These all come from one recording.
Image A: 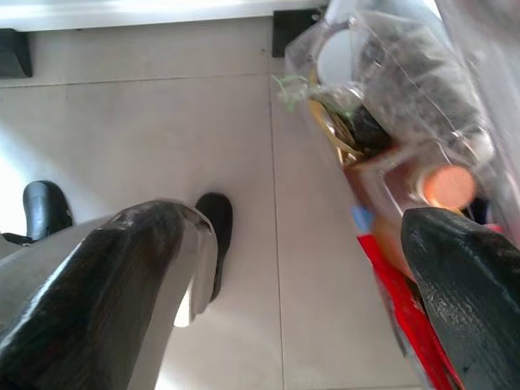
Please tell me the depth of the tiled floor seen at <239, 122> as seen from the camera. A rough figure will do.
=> 68 cm
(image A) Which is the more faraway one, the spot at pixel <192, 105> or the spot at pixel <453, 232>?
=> the spot at pixel <192, 105>
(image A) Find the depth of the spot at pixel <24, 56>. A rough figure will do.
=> 66 cm
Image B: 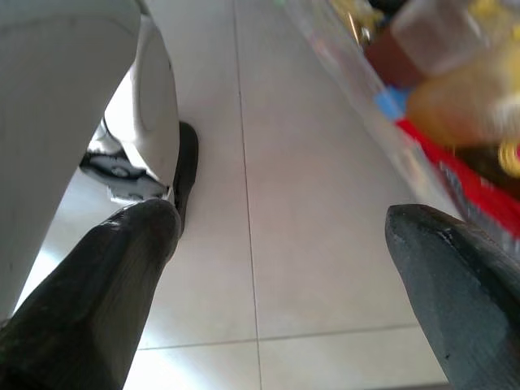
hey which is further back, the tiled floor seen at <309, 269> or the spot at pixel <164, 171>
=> the tiled floor seen at <309, 269>
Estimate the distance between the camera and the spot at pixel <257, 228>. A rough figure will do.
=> 61 cm
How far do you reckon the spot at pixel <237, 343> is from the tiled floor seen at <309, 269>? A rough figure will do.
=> 19 cm
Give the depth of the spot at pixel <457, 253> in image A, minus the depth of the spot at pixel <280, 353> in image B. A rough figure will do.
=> -52 cm
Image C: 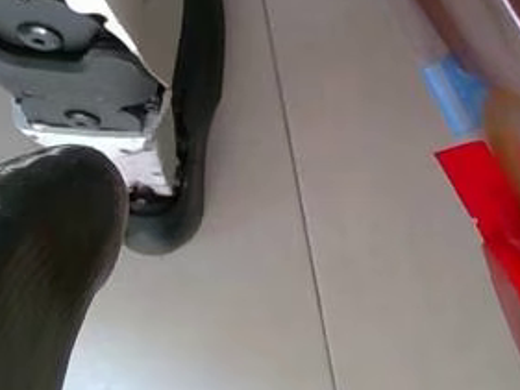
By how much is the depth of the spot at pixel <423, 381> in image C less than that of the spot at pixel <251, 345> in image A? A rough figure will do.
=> 9 cm
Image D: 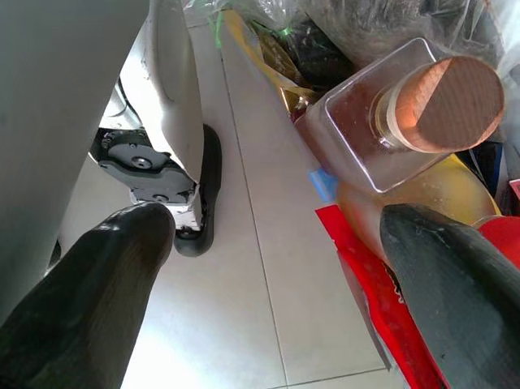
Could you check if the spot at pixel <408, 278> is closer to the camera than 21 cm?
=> yes
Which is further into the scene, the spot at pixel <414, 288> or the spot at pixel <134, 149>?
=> the spot at pixel <134, 149>
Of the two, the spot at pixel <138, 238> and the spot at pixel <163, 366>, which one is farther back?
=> the spot at pixel <163, 366>
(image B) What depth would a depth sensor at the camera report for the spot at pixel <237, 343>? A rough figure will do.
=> 60 cm
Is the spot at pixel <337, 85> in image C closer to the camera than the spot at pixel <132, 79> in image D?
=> no
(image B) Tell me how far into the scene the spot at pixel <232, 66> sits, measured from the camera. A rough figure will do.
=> 63 cm
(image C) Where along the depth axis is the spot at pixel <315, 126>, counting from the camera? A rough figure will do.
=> 57 cm
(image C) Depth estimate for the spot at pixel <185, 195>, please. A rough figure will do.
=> 57 cm
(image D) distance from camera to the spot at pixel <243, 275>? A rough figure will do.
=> 57 cm
